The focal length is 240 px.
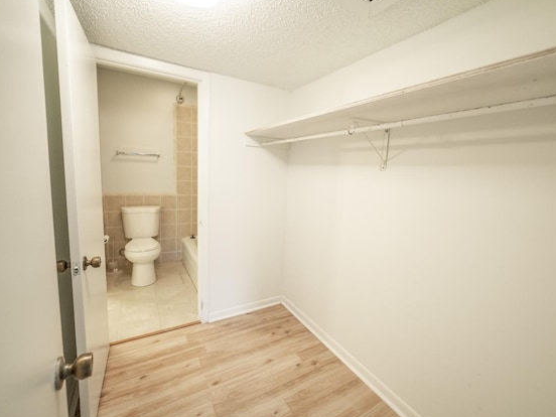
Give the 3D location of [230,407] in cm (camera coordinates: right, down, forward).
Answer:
(-28, 118, 146)

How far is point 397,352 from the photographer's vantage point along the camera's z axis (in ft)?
4.82

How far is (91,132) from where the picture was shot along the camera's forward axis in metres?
1.37

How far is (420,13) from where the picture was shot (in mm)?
1160

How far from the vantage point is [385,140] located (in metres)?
1.49

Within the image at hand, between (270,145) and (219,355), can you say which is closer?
(219,355)

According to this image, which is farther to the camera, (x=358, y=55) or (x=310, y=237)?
(x=310, y=237)

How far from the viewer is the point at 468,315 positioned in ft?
3.74

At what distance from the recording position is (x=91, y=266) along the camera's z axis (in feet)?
4.14

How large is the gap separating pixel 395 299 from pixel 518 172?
91cm

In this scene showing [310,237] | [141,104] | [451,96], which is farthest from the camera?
[141,104]

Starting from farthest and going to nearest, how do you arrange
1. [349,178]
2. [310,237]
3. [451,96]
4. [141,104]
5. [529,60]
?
1. [141,104]
2. [310,237]
3. [349,178]
4. [451,96]
5. [529,60]

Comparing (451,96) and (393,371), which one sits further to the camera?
(393,371)

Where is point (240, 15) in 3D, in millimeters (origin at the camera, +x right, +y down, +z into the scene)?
(-193, -1008, 1287)

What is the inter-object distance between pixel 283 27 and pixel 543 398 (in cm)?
207

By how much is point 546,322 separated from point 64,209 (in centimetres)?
229

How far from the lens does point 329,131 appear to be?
174 centimetres

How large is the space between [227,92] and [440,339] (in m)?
2.28

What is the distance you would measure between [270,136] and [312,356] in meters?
1.85

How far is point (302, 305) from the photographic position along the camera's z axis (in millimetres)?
2330

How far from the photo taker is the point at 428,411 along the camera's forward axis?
130 cm

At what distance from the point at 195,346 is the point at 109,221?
202 centimetres

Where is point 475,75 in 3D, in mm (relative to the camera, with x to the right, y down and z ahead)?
(585, -394, 698)
